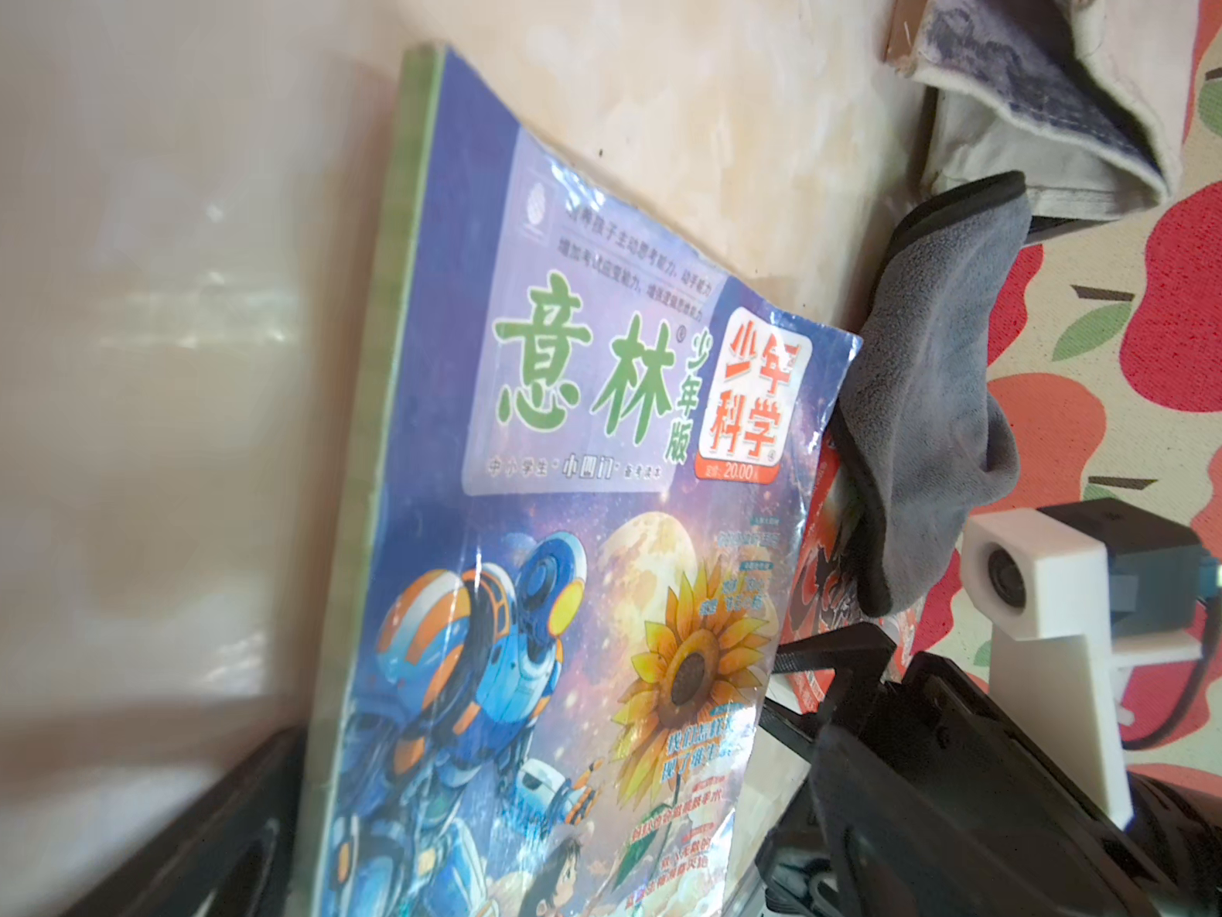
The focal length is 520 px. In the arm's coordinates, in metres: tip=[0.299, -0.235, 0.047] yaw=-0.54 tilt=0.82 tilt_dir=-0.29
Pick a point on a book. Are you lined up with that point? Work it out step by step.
Book: at (594, 404)
Going straight down, the gripper lands at: (496, 695)
Gap right in the image ~ 0.027 m
Gap up in the image ~ 0.054 m
Image right, in the arm's axes = (cos(yaw), sin(yaw)) = (cos(-0.54), sin(-0.54)) = (0.858, -0.514)
Image up, in the arm's axes = (-sin(yaw), cos(yaw)) = (0.514, 0.858)
Move = gap right * image right + gap up * image up = 0.027 * (0.858, -0.514) + 0.054 * (0.514, 0.858) = (0.051, 0.032) m
New position = tip + move = (0.299, -0.235) + (0.051, 0.032) = (0.350, -0.203) m
Distance to move = sqrt(0.051**2 + 0.032**2) = 0.060 m
Lined up (within 0.02 m)? 0.060 >= 0.02, so no
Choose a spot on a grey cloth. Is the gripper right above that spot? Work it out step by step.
Grey cloth: at (923, 436)
Going straight down, the gripper lands at: (496, 695)
Gap right in the image ~ 0.336 m
Gap up in the image ~ -0.010 m (measured in the arm's xy plane; from this camera angle, the point appears above the landing spot)
Image right, in the arm's axes = (cos(yaw), sin(yaw)) = (cos(-0.54), sin(-0.54)) = (0.858, -0.514)
Image up, in the arm's axes = (-sin(yaw), cos(yaw)) = (0.514, 0.858)
Move = gap right * image right + gap up * image up = 0.336 * (0.858, -0.514) + (-0.010) * (0.514, 0.858) = (0.283, -0.181) m
New position = tip + move = (0.299, -0.235) + (0.283, -0.181) = (0.582, -0.416) m
Distance to move = sqrt(0.283**2 + (-0.181)**2) = 0.336 m
Lined up (within 0.02 m)? 0.336 >= 0.02, so no
